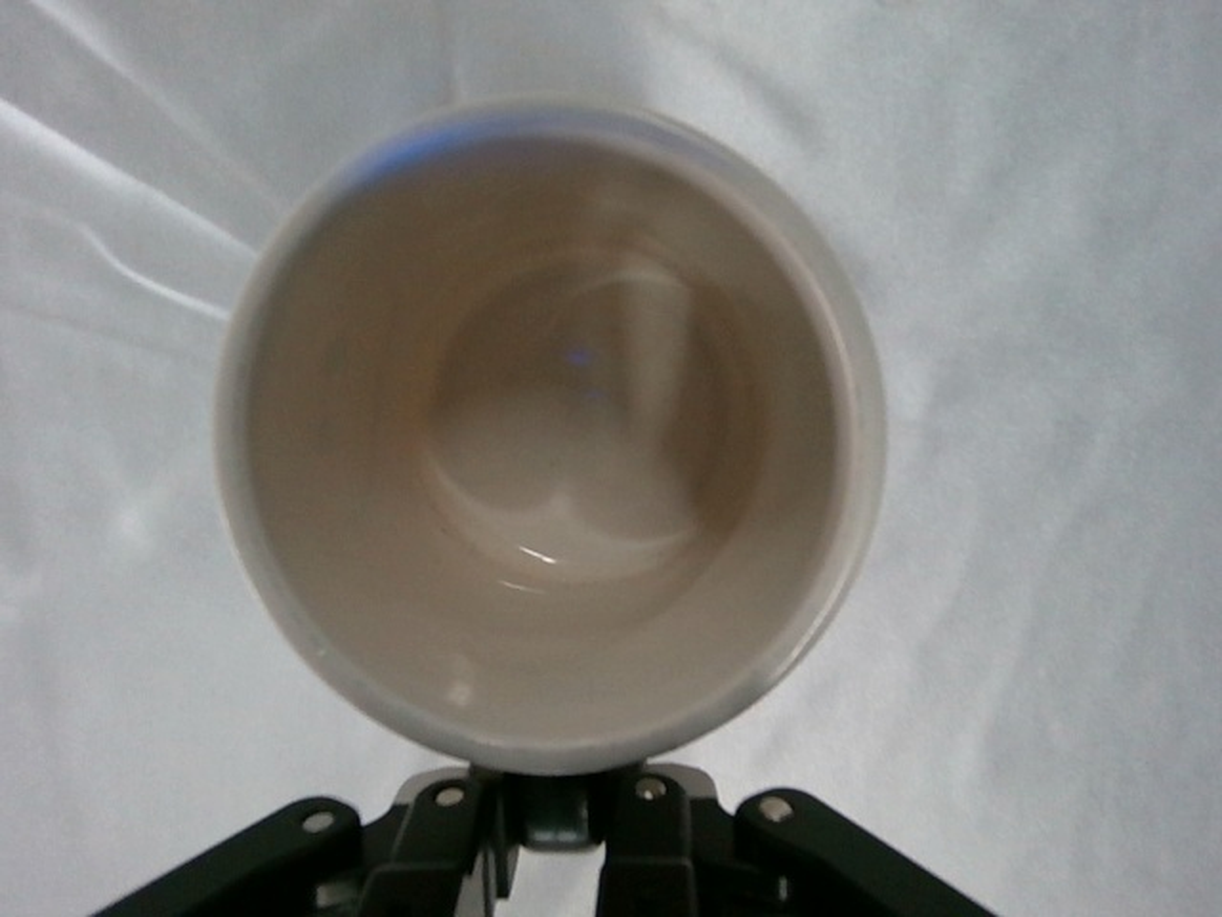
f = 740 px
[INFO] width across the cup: 9.8 centimetres
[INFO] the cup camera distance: 18.0 centimetres
